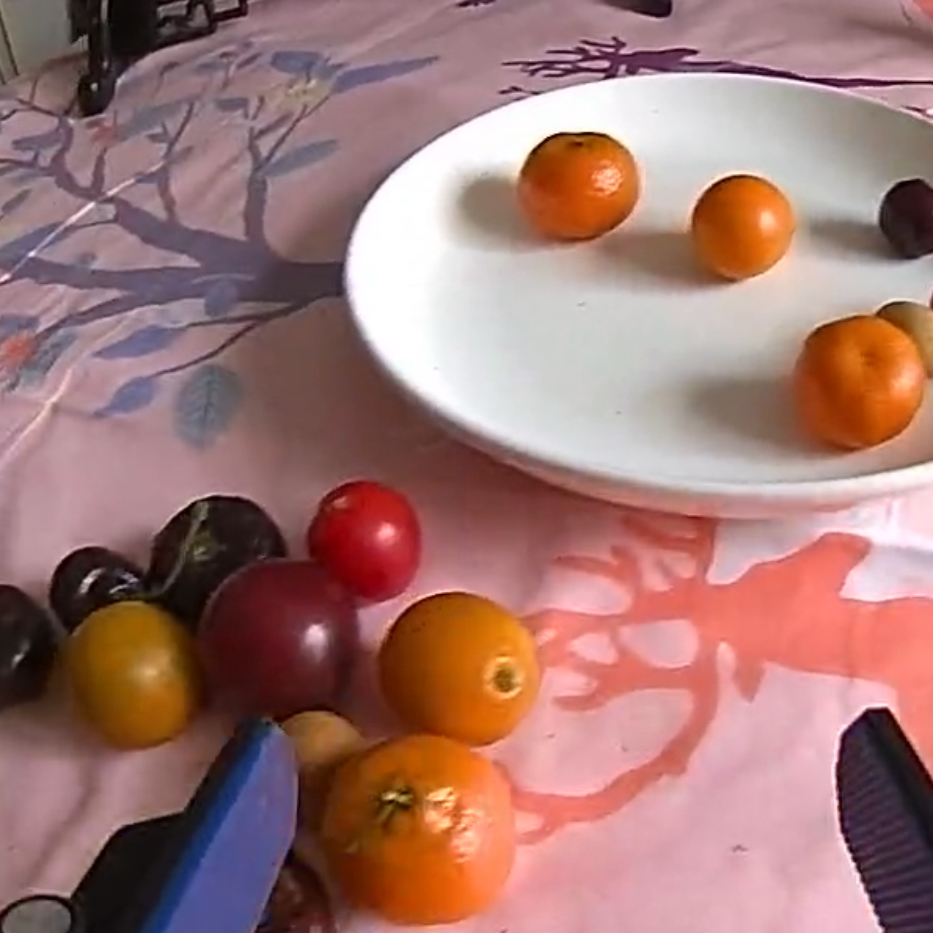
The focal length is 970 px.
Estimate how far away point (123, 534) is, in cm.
27.7
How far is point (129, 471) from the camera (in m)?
0.297
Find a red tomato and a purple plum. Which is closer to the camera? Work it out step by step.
Red tomato: pixel (365, 537), depth: about 23.8 cm
Purple plum: pixel (283, 640), depth: about 21.2 cm
Depths: 21.2 < 23.8
Closer to the camera: purple plum
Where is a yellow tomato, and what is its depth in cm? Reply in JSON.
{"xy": [131, 673], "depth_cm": 21.0}
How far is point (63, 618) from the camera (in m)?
0.234
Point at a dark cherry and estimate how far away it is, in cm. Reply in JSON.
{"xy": [918, 214], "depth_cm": 32.7}
